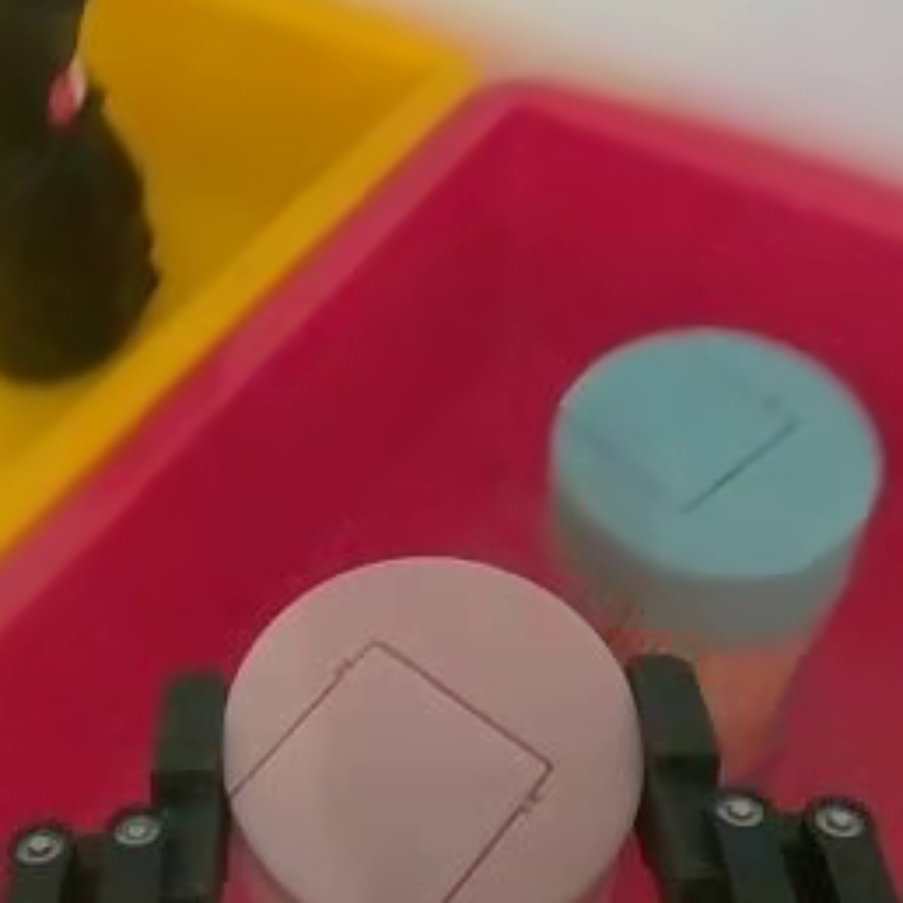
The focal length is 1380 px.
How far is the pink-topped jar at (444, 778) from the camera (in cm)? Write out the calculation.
True span ≈ 4.8 cm
Edge pixels: (225, 778), (642, 778)
Apparent span = 642 - 225 = 417 px
Depth = focal length * true span / apparent span = 1380 * 4.8 / 417 = 15.9 cm
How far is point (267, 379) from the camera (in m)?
0.288
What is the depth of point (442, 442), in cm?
34.8
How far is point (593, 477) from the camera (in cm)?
21.6
